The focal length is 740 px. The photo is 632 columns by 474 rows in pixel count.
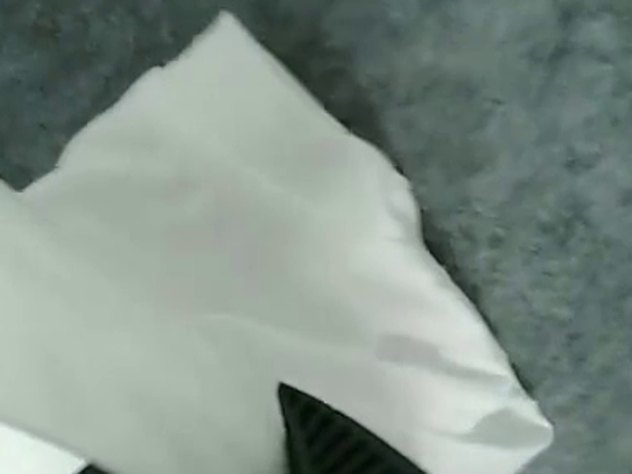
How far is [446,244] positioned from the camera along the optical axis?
0.599 feet

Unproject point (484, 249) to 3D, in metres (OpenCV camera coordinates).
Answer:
(0.041, 0.003, 0.183)

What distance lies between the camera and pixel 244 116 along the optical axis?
0.162 metres

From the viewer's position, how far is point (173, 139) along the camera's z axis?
0.519 ft

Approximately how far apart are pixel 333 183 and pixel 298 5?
43 millimetres

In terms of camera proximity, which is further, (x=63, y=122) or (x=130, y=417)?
(x=63, y=122)

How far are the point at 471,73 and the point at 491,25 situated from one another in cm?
1.1

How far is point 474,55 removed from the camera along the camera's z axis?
175 mm

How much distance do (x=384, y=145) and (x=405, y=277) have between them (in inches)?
1.32

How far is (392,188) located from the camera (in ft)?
0.545

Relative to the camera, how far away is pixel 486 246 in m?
0.183

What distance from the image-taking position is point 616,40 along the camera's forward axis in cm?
17.4

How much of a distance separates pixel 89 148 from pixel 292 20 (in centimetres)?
5.5

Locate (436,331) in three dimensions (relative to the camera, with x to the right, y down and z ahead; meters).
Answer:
(0.027, 0.021, 0.167)

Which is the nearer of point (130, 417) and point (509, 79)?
point (130, 417)

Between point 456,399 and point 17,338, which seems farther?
point 456,399

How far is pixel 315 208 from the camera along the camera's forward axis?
16.2cm
